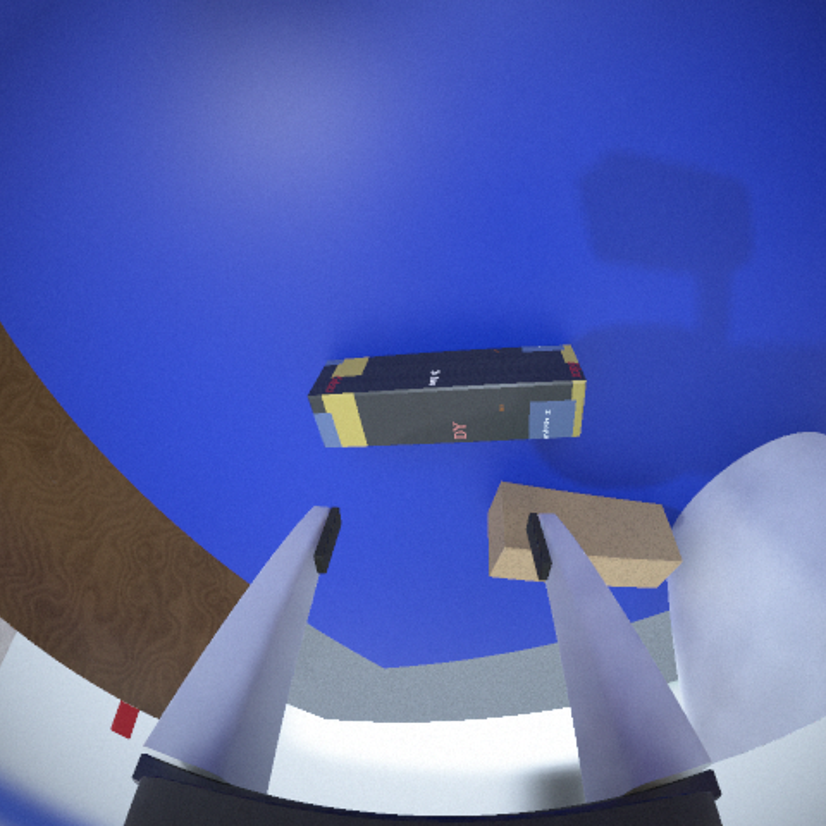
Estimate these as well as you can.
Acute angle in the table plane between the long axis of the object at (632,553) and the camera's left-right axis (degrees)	8°
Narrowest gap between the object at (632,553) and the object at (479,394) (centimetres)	5 centimetres
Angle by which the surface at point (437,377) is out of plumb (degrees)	0°
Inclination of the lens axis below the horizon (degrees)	53°
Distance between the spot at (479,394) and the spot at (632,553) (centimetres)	11 centimetres
